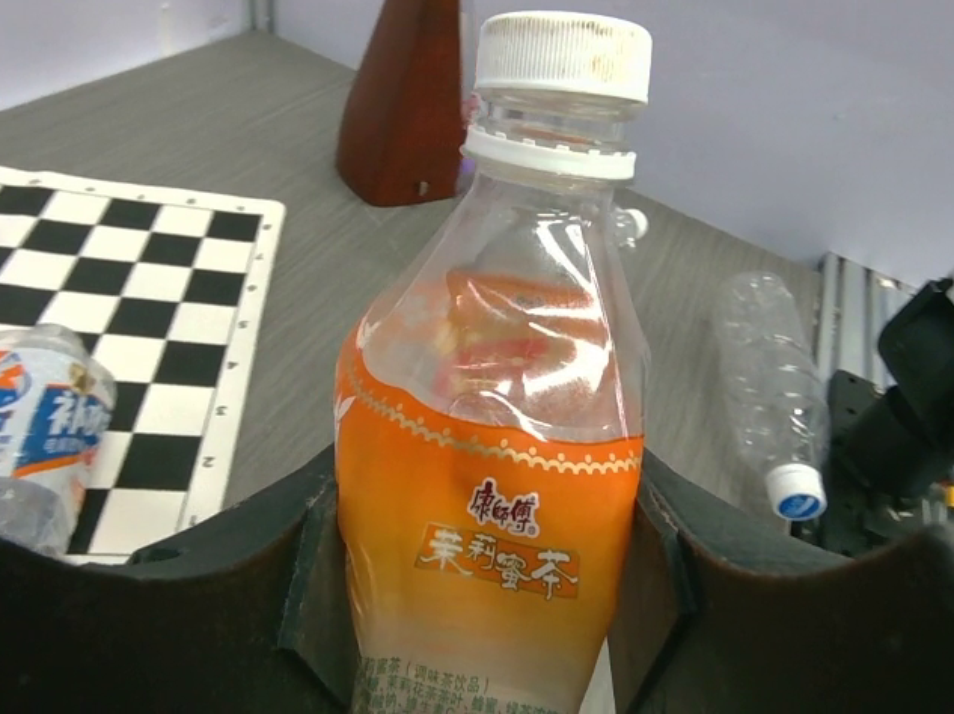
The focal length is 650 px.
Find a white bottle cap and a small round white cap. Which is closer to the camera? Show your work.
White bottle cap: at (793, 481), depth ≈ 39.4 cm
Small round white cap: at (544, 50), depth ≈ 9.9 cm
Depths: 9.9 < 39.4
Answer: small round white cap
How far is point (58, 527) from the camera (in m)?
0.28
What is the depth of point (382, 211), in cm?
57.0
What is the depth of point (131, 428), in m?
0.36
